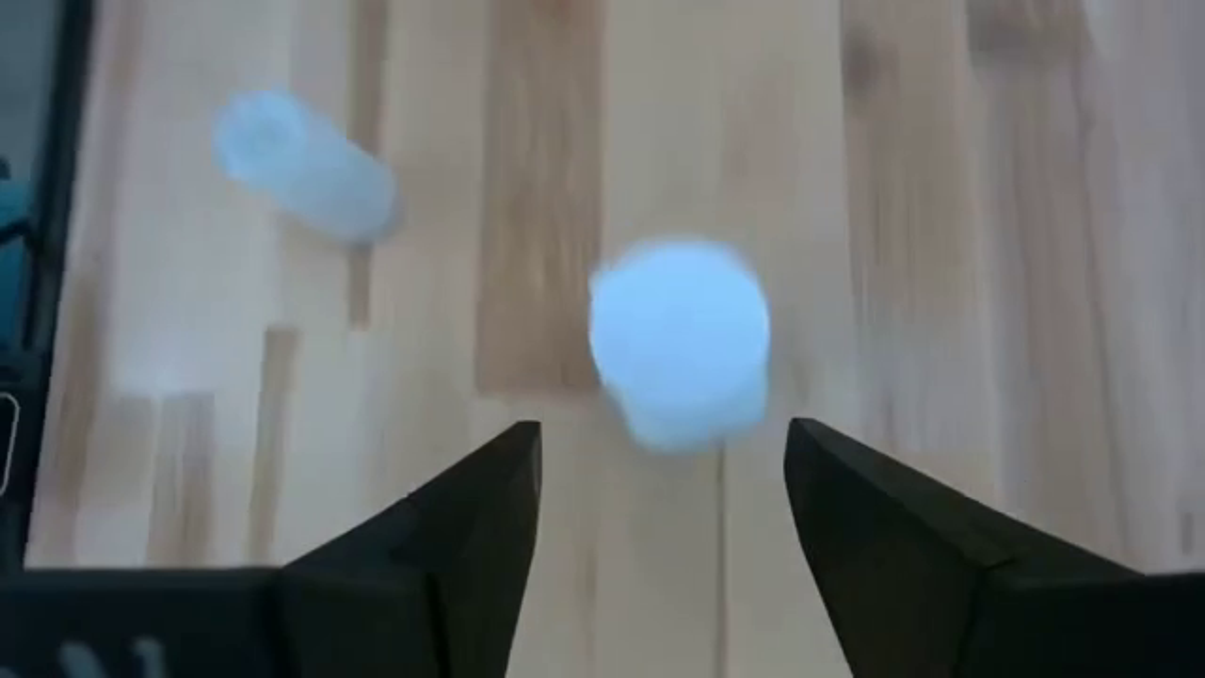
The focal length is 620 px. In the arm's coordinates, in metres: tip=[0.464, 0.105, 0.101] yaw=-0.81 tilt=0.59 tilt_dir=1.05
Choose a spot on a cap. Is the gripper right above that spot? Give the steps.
Cap: pixel (678, 356)
Going straight down, the gripper lands at: (699, 458)
Offset right in the picture ~ 0.000 m
Offset up in the picture ~ 0.021 m
Picture right, in the arm's axes = (cos(yaw), sin(yaw)) = (cos(-0.81), sin(-0.81)) = (0.689, -0.724)
Picture up, in the arm's axes = (-sin(yaw), cos(yaw)) = (0.724, 0.689)
Move = offset right * picture right + offset up * picture up = 0.000 * (0.689, -0.724) + 0.021 * (0.724, 0.689) = (0.015, 0.014) m
New position = tip + move = (0.464, 0.105) + (0.015, 0.014) = (0.479, 0.119) m
Distance to move = sqrt(0.015**2 + 0.014**2) = 0.021 m
Lined up (within 0.02 m)? 0.021 >= 0.02, so no
